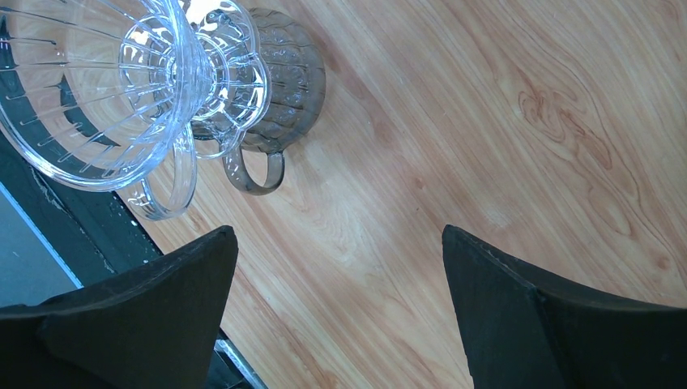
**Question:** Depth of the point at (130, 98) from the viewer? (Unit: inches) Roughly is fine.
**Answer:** 7 in

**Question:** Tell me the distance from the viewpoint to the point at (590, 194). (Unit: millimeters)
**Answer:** 252 mm

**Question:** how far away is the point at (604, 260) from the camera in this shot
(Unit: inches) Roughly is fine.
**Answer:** 10 in

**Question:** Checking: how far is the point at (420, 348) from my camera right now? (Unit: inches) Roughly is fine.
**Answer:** 12 in

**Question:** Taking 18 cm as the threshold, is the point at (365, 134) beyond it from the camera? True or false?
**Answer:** True

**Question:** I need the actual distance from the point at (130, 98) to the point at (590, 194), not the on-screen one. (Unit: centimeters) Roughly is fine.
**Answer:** 31 cm

